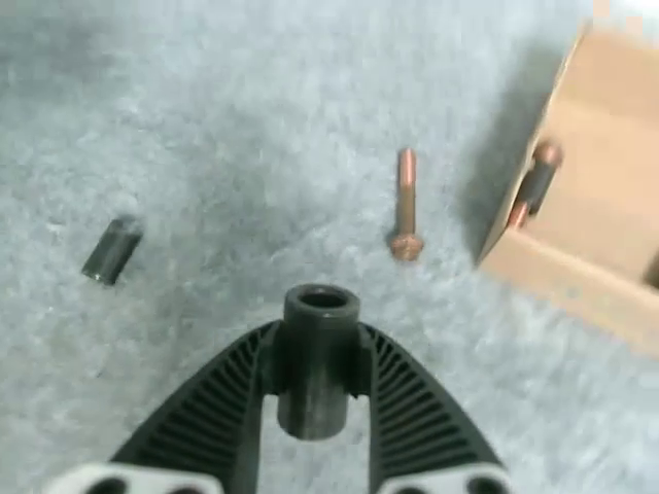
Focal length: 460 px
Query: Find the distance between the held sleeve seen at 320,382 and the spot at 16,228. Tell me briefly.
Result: Approximately 9.7 inches.
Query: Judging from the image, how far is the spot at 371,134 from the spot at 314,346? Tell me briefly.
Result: I'd say 8.5 inches.
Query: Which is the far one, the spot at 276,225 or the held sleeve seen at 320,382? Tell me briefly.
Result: It's the spot at 276,225.
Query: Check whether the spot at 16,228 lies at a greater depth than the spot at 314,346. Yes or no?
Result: Yes.
